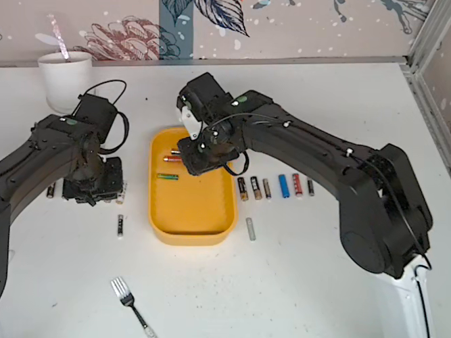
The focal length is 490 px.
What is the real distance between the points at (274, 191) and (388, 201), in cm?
41.5
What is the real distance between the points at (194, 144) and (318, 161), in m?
0.31
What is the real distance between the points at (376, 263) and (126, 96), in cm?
49.2
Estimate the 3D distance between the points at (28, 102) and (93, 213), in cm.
33.6
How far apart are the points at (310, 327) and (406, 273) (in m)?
0.31
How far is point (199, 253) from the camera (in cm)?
92.1
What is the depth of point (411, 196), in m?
0.57
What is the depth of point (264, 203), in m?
0.99
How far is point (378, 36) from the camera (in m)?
1.24
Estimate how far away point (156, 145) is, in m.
1.00
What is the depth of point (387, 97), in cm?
117.5
